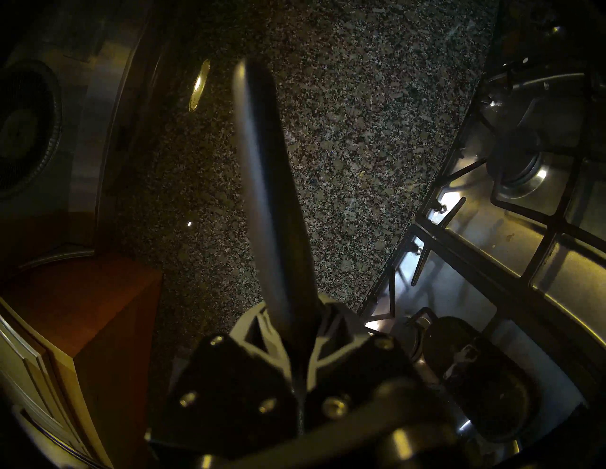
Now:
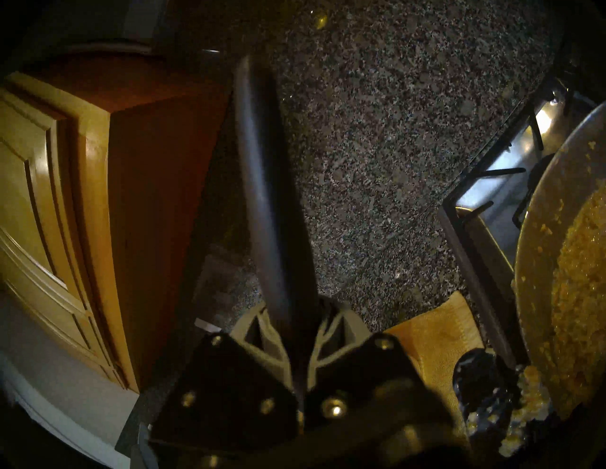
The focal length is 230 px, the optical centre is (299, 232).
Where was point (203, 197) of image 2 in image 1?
[153, 348]
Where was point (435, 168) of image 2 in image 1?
hidden
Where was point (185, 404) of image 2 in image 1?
on the gripper
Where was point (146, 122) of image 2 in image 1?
[95, 346]
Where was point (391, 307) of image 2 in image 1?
hidden
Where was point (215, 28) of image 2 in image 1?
[140, 231]
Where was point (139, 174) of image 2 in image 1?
[98, 371]
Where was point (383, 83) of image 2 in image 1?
hidden
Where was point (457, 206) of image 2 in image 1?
hidden
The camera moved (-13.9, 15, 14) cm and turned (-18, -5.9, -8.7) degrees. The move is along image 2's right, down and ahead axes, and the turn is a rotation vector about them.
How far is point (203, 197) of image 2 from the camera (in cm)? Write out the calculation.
Match in image 1: (153, 348)
Lens distortion: too large to triangulate
Estimated depth ≈ 55.1 cm
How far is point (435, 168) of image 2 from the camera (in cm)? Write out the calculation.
Match in image 1: hidden, so can't triangulate
Estimated depth ≈ 42.0 cm
